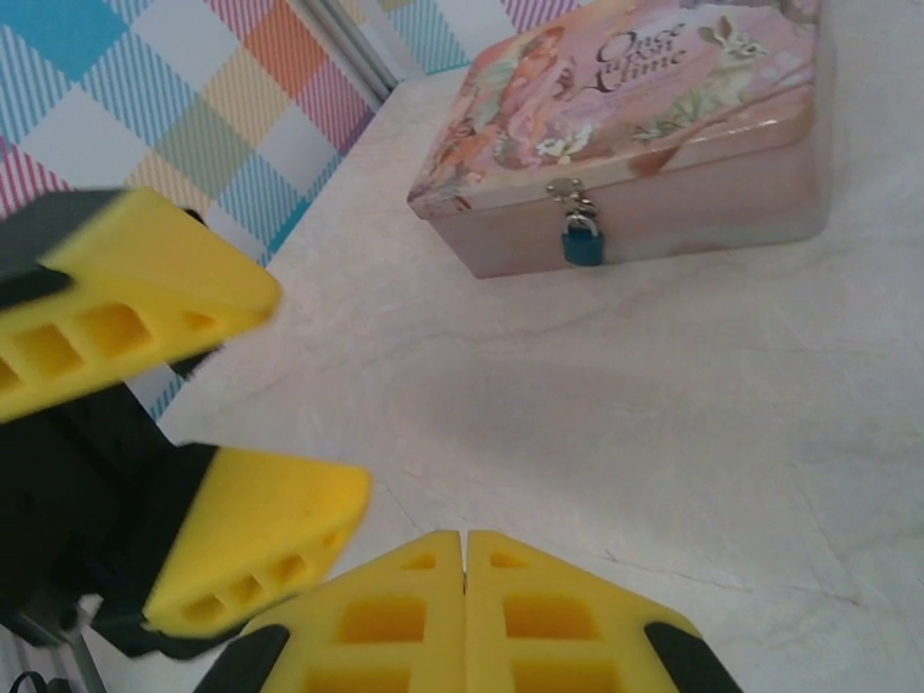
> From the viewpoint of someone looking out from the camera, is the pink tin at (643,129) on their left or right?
right
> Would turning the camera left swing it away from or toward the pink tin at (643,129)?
away from
